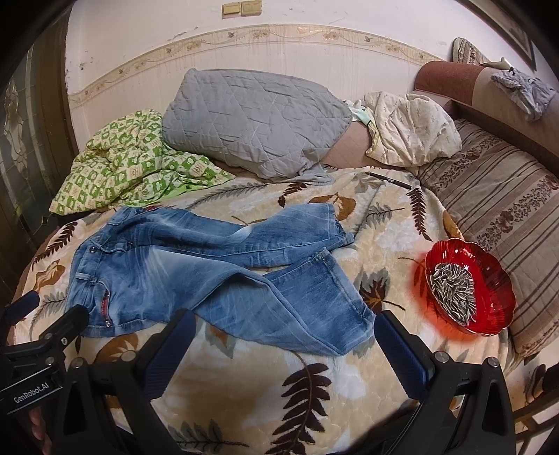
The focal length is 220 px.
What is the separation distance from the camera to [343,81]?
2.304 feet

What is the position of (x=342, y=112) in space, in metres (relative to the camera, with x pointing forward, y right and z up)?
(0.575, 0.191, 0.431)

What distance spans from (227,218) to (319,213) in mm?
196

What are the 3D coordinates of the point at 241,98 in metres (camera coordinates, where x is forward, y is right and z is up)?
(0.524, -0.124, 0.446)

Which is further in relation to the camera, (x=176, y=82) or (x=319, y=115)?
(x=176, y=82)

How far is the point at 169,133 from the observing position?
1.818 ft

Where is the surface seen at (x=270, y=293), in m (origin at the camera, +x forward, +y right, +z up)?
(0.223, -0.013, -0.048)

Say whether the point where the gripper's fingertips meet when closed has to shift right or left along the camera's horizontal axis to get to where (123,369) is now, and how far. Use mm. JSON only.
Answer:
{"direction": "left", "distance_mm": 60}

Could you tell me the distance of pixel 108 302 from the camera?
0.24 meters

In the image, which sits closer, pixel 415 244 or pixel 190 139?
pixel 415 244

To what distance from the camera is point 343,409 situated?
0.19 metres

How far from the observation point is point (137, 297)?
274mm

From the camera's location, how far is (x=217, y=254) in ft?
1.08

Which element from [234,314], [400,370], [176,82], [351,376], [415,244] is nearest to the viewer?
[400,370]

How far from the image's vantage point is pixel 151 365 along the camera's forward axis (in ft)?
0.20

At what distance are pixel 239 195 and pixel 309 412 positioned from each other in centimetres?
47.8

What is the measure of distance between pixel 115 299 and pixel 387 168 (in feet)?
2.70

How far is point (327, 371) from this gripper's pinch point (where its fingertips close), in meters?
0.15

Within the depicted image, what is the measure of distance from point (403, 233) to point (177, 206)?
21.10 inches

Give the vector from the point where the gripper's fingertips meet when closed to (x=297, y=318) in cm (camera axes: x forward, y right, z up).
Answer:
(8.7, 1.4, -3.7)

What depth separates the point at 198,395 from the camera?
196 millimetres

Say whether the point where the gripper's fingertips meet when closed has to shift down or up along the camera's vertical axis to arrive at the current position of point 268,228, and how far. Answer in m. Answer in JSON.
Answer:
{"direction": "up", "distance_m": 0.067}

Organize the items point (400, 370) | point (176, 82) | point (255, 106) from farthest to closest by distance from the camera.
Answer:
point (176, 82)
point (255, 106)
point (400, 370)

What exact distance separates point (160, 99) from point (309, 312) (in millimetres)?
1062

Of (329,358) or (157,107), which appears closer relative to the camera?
(329,358)

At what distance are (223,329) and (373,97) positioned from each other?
35.13 inches

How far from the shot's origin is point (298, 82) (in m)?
0.52
